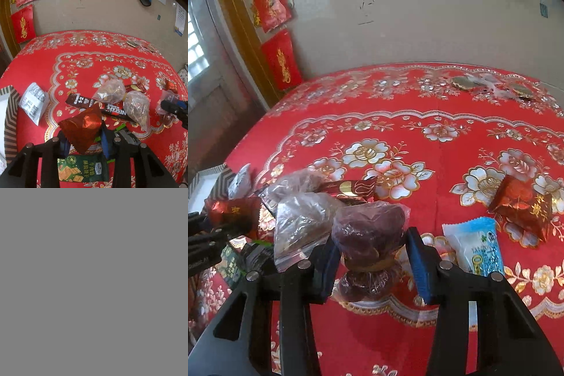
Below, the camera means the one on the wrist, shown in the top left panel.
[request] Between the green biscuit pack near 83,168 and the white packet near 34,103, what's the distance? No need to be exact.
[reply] 134 millimetres.
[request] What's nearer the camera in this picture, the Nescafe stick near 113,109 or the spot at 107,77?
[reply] The Nescafe stick near 113,109.
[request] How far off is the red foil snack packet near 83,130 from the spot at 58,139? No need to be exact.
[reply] 26 millimetres.
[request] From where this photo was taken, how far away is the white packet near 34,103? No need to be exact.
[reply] 130 millimetres.
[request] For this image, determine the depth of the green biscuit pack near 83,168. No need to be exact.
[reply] 92 millimetres.
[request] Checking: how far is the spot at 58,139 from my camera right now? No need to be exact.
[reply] 71 millimetres.
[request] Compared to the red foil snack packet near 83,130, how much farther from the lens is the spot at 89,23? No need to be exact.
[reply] 343 millimetres.
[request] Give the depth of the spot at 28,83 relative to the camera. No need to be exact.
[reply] 178 millimetres.
